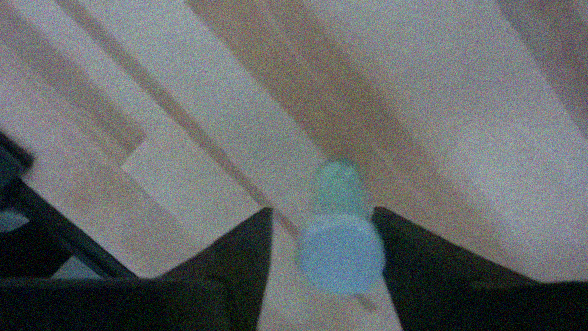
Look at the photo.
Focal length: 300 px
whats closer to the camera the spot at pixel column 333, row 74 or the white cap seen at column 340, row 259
the white cap seen at column 340, row 259

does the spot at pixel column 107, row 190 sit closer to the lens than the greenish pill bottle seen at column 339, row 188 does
no

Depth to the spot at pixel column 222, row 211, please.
approx. 0.166 m

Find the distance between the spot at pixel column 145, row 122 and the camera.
approx. 0.153 m

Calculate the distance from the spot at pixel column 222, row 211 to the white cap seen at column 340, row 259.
approx. 0.093 m

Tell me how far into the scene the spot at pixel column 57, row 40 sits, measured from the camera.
approx. 0.144 m

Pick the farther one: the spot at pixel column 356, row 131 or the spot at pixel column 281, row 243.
the spot at pixel column 281, row 243

